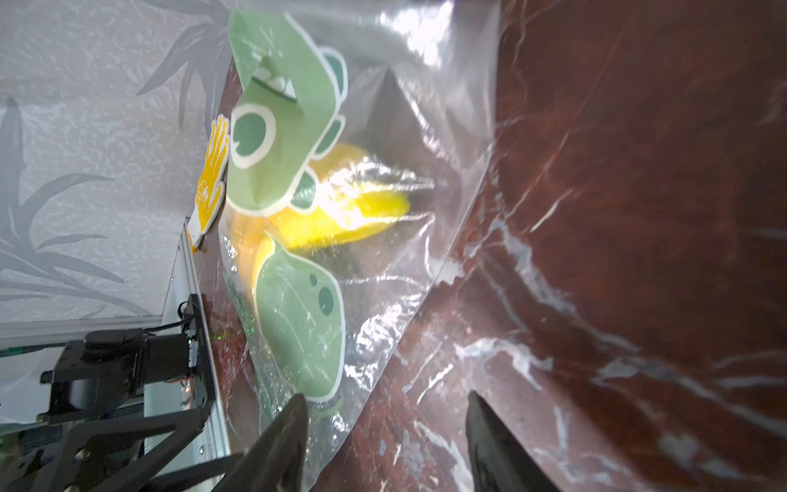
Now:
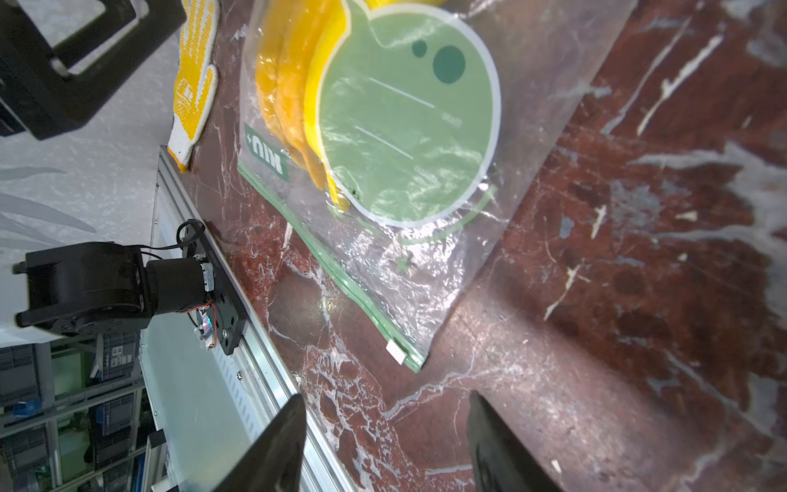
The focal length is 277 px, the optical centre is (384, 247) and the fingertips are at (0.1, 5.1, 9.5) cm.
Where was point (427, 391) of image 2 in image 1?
out of view
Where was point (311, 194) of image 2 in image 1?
[255, 336]
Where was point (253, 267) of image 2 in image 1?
[224, 358]
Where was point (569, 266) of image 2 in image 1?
[382, 479]
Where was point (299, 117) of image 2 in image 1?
[249, 282]
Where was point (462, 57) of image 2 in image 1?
[332, 301]
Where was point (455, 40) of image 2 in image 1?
[330, 286]
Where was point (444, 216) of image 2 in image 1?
[320, 400]
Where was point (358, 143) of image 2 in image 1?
[276, 322]
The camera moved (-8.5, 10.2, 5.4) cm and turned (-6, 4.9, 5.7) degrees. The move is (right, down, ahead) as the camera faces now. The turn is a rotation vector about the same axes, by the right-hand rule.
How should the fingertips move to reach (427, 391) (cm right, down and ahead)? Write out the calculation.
In image 1: out of view, so can't triangulate
Depth ~ 17.0 cm
Right of the camera ~ 2.6 cm
Down from the camera ~ 8.2 cm
Offset = (right, down, depth) - fingertips = (2.6, 8.2, 17.0) - (0.1, 5.1, 9.5) = (2.5, 3.1, 7.5) cm
Would the fingertips close on that exact spot? no
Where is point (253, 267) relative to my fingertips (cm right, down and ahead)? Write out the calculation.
In image 1: (224, 358)
Lens distortion: small, but non-square pixels can throw off triangulation
Depth ~ 30.9 cm
Right of the camera ~ -14.6 cm
Down from the camera ~ 2.0 cm
Offset = (right, down, depth) - fingertips = (-14.6, 2.0, 30.9) - (0.1, 5.1, 9.5) = (-14.7, -3.1, 21.4) cm
Would the fingertips close on that exact spot? no
